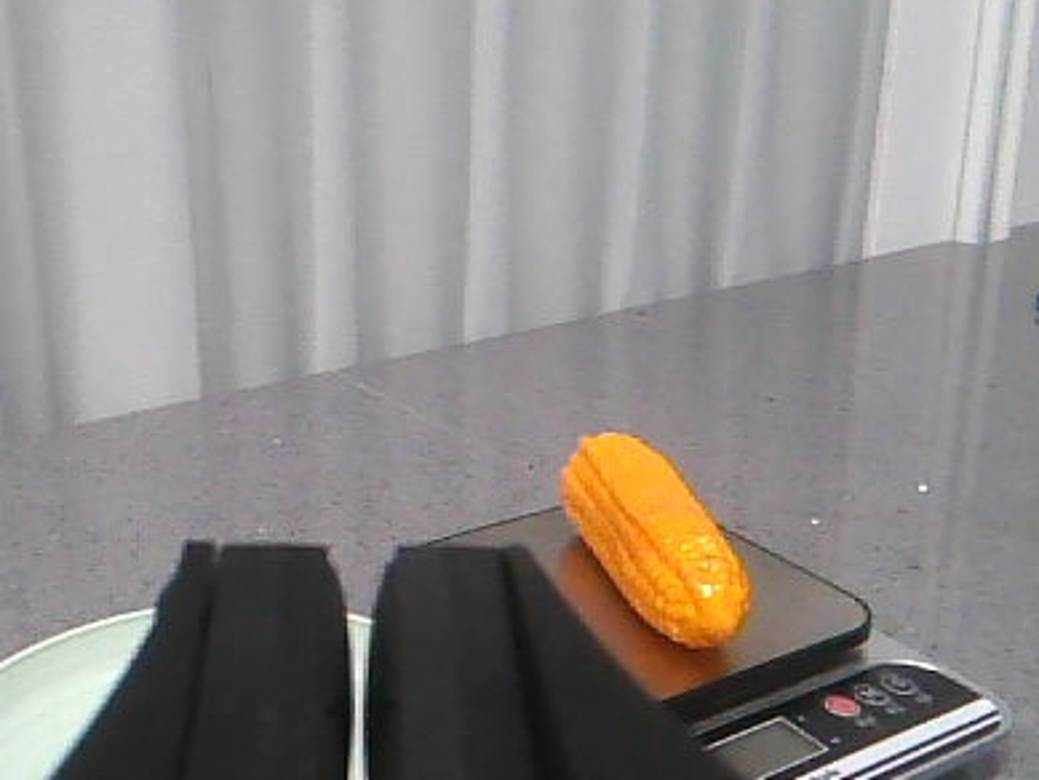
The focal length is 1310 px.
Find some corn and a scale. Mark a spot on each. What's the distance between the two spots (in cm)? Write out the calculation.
Corn: pixel (634, 506), depth ~ 50.3 cm
Scale: pixel (823, 711), depth ~ 46.0 cm
Difference across the image ~ 8.7 cm
Depth difference = 50.3 - 46.0 = 4.3 cm
Distance = sqrt(difference across the image**2 + depth difference**2) = sqrt(8.7**2 + 4.3**2) = 9.7 cm
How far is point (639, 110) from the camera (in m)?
1.010
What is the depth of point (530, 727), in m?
0.091
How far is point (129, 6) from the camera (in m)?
0.783
